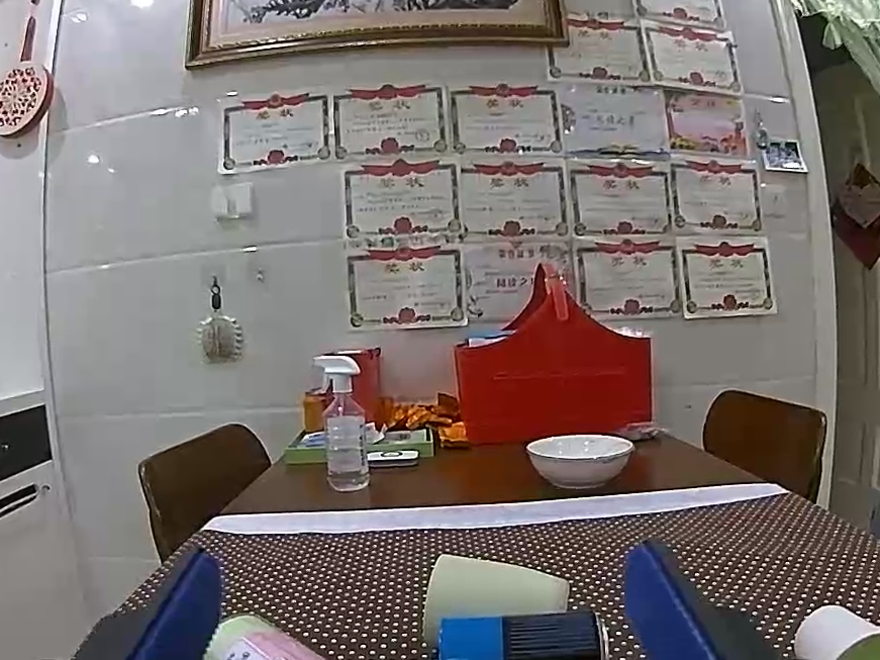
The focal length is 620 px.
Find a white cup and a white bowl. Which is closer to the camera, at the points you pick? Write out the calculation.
White cup: at (866, 658), depth ≈ 30.2 cm
White bowl: at (574, 462), depth ≈ 89.8 cm
Comparison: 30.2 < 89.8
Answer: white cup
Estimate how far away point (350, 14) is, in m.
1.381
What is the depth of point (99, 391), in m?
1.491
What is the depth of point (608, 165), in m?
1.436
